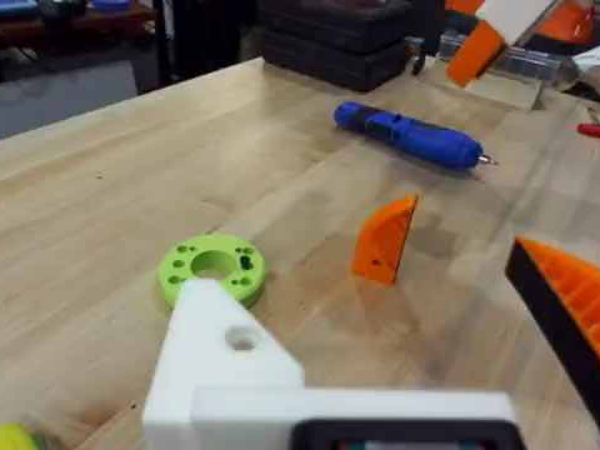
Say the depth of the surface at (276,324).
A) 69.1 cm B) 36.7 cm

B

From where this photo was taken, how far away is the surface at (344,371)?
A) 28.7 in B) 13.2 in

B

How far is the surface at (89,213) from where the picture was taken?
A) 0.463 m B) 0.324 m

A

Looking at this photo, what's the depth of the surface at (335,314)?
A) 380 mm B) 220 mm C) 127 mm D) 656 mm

A

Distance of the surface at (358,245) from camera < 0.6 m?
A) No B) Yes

B

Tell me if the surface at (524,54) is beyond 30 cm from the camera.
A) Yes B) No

A

